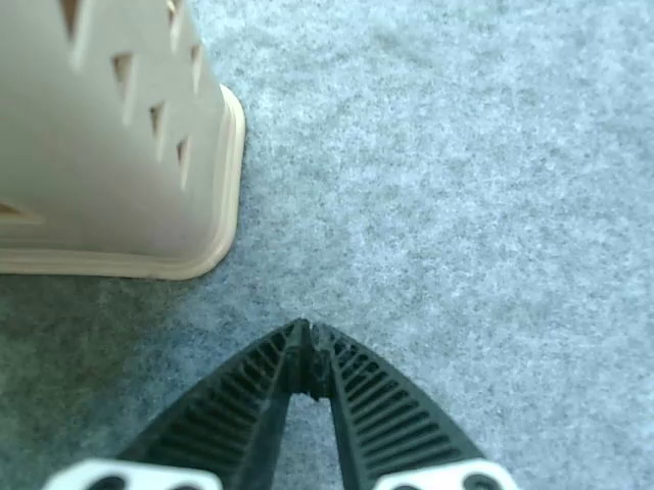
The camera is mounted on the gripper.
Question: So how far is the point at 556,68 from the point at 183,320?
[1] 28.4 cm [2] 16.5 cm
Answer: 2

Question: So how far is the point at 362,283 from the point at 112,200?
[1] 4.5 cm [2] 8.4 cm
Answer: 2

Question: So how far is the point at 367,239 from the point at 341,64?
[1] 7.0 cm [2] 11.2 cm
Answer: 1

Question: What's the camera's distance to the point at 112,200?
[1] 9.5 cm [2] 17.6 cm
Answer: 1

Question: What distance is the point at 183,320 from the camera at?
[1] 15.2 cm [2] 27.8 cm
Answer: 1

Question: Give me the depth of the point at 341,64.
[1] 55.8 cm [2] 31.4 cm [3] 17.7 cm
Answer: 3

